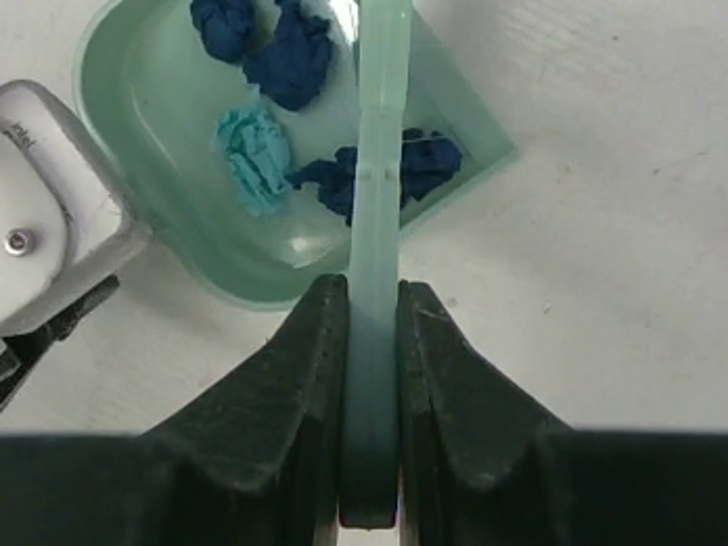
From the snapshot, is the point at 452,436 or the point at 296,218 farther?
the point at 296,218

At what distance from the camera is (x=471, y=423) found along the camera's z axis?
0.275ft

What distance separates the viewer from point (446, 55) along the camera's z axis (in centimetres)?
31.6

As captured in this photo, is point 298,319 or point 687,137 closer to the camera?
point 298,319

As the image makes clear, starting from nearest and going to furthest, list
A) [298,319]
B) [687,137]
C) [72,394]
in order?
[298,319] → [687,137] → [72,394]

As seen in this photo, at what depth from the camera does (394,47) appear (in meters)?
0.15

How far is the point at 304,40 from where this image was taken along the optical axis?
0.32 meters

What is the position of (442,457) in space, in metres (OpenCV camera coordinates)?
(0.007, 0.016, 0.073)

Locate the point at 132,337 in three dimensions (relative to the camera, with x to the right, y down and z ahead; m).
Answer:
(-0.102, 0.028, 0.370)

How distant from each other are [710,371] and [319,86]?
0.623 ft

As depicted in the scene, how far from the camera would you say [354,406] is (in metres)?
0.13

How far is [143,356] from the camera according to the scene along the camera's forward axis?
1.218ft

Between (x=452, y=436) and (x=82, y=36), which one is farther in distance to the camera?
(x=82, y=36)

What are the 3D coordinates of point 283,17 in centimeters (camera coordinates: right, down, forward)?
(-3.2, -10.1, 31.9)

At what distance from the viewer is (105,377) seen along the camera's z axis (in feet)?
1.24

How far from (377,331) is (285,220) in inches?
8.52

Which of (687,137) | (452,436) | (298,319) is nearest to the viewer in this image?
(452,436)

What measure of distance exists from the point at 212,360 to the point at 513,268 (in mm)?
136

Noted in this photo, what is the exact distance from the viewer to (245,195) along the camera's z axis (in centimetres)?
33.9

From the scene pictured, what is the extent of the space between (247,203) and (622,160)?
5.94 inches

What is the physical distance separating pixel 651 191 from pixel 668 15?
0.07 meters

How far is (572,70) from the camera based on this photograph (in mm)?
308

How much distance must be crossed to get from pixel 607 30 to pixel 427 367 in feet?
0.79
